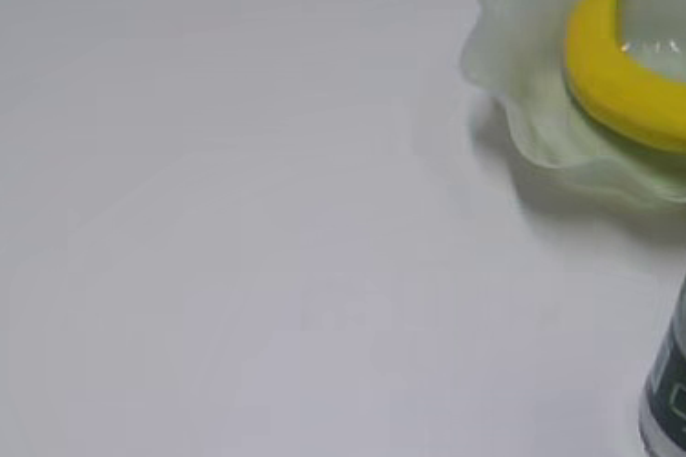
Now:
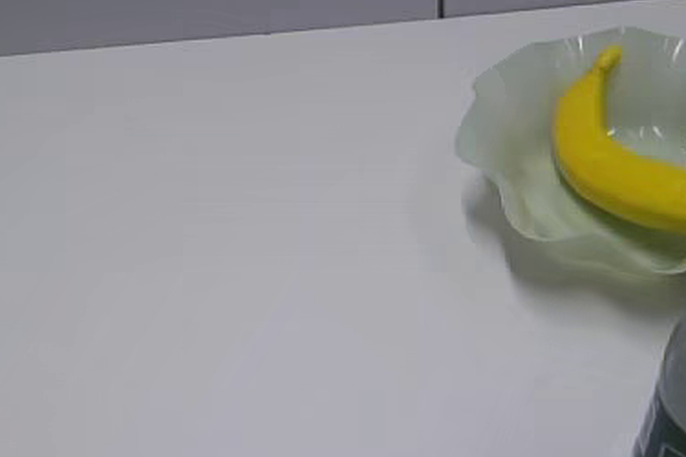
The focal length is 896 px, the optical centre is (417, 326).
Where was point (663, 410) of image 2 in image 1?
[677, 351]
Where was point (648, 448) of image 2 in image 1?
[660, 388]
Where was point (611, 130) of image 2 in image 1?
[626, 45]
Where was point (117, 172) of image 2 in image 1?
[107, 94]
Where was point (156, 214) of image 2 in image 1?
[148, 139]
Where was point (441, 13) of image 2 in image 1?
out of view
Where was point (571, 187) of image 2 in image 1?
[582, 108]
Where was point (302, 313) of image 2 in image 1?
[302, 244]
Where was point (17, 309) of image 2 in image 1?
[7, 241]
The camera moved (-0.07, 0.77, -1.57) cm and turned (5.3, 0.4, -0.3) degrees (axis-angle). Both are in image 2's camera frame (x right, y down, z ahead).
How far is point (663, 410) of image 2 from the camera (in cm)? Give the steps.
In image 1: (677, 351)
Lens distortion: small
With the camera's turn undone = (677, 351) rotated by (-5.3, -0.4, 0.3) degrees = (672, 436)
Parallax in y = 436 - 410 = 26 px
Pixels from centre = 436 - 326 = 110 px
Depth = (focal length × move down - pixels from centre × move ahead) / parallax = (896 × 0.77 - 110 × (-1.57)) / 26 = (689.92 - (-172.7)) / 26 = 862.62 / 26 = 33.2 cm
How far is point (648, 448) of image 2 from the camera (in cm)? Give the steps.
In image 1: (660, 388)
Lens distortion: small
With the camera's turn undone = (660, 388) rotated by (-5.3, -0.4, 0.3) degrees = (655, 473)
Parallax in y = 473 - 448 = 25 px
Pixels from centre = 473 - 326 = 147 px
Depth = (focal length × move down - pixels from centre × move ahead) / parallax = (896 × 0.77 - 147 × (-1.57)) / 25 = (689.92 - (-230.79)) / 25 = 920.71 / 25 = 36.8 cm
